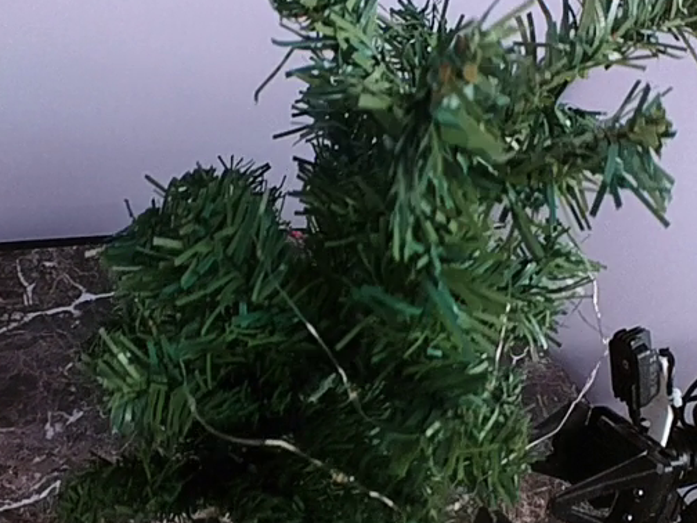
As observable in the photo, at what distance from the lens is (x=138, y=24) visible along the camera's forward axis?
0.412 meters

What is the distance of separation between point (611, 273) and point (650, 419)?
61.3 centimetres

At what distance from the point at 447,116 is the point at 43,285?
1.658ft

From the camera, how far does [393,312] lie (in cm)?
11.5

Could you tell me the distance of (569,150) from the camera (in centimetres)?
9.7

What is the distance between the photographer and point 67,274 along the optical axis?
47.6 cm

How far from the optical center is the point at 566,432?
33.8 centimetres

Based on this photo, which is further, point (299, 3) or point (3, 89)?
point (3, 89)

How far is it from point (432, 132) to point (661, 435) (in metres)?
0.323

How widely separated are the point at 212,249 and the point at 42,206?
0.480 m

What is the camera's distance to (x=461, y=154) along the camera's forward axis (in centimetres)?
10.1

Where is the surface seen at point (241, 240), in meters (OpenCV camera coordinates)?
(-0.032, -0.007, 0.140)

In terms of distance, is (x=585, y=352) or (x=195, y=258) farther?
(x=585, y=352)

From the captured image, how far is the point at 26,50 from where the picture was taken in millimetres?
357

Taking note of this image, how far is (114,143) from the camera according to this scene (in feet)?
1.610

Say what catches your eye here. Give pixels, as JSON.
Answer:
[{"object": "thin pale wire", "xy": [282, 442]}]

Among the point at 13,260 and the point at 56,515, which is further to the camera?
the point at 13,260

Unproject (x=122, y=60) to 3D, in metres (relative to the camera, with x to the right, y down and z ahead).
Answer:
(-0.234, -0.214, 0.429)
